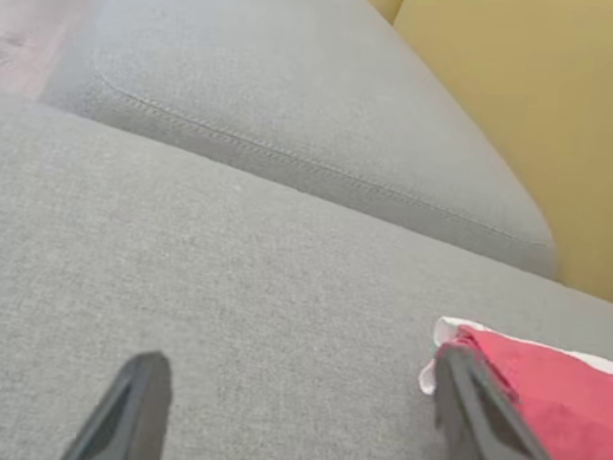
depth reading for the surface at <544, 327> ... 42.1 centimeters
camera depth of the surface at <496, 51> ... 113.9 centimeters
true distance the surface at <21, 214> to the surface at <496, 51> ... 98.4 centimeters
the surface at <46, 280> observed depth ... 26.7 centimeters
